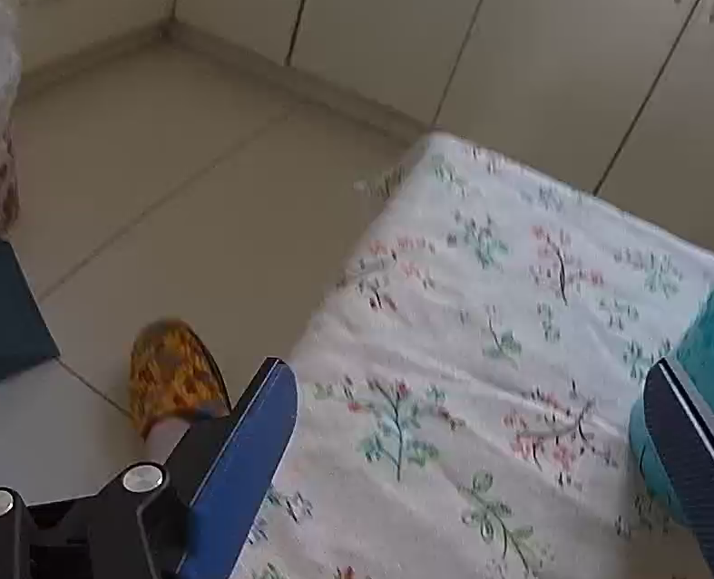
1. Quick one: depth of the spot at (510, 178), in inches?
Maybe 14 in.
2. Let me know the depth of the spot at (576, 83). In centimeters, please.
I'd estimate 95 cm.
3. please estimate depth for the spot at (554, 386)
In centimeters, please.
Roughly 24 cm from the viewpoint.
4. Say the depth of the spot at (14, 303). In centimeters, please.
Its depth is about 67 cm.
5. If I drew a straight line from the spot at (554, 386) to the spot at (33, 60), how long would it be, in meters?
About 1.14 m apart.
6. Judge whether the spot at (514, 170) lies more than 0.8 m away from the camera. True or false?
False.
